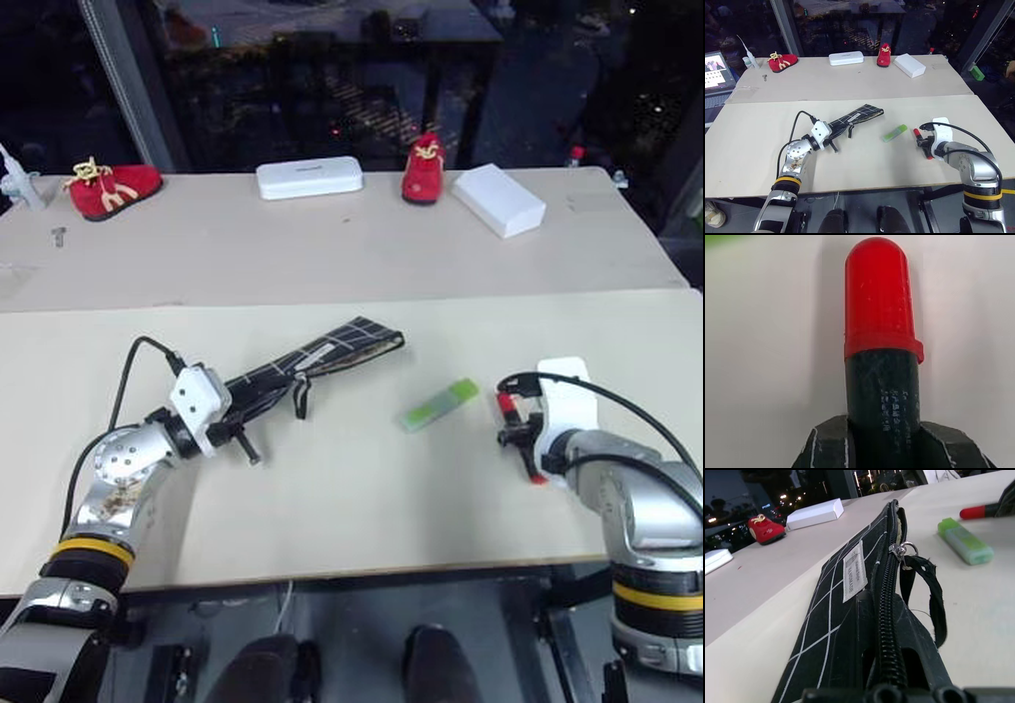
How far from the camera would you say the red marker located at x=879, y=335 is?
3.7 inches
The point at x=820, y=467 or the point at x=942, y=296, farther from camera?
the point at x=942, y=296
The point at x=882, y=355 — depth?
3.6 inches
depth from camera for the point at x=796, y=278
4.7 inches
